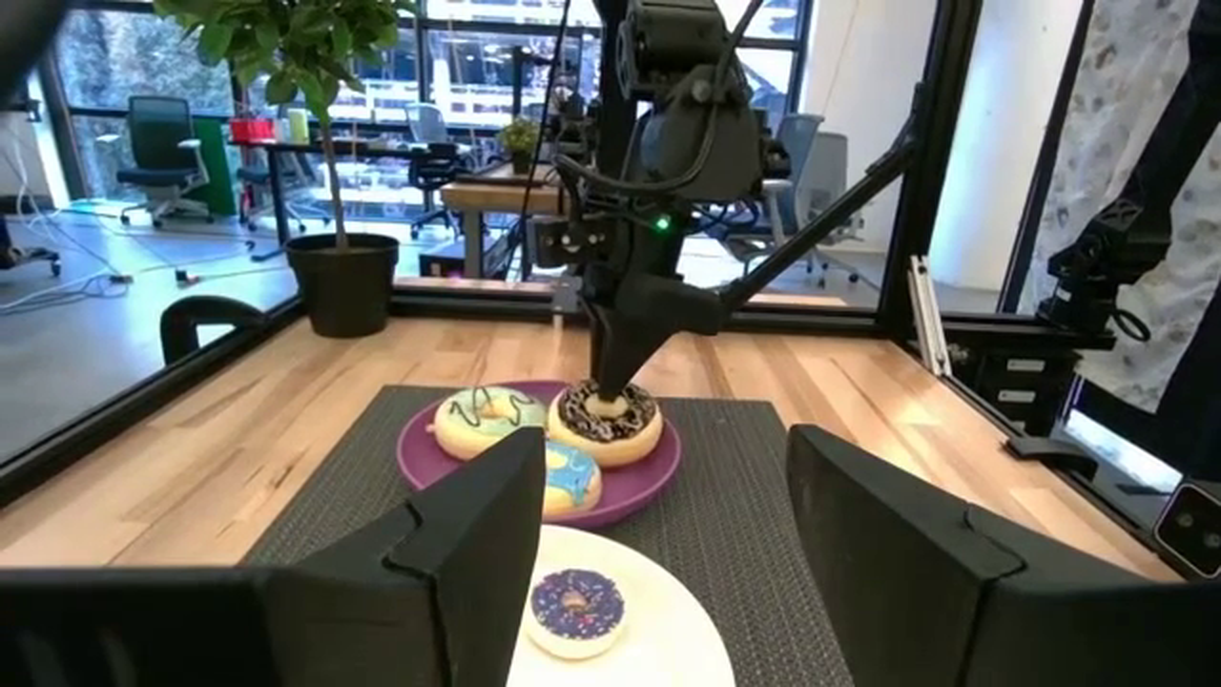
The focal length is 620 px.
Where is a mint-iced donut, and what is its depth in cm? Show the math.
Position in the image: (485, 413)
Edge pixels: (438, 437), (527, 397)
Size in pixels = √((527 - 438)² + (437 - 397)²) = 98 px
Real size ≈ 7.4 cm
Distance from the camera = focal length · real size / size in pixels = 620 · 7.4 / 98 = 46.8 cm
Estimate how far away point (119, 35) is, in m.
3.892
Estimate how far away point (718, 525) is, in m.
0.398
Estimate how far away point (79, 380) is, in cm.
227.2
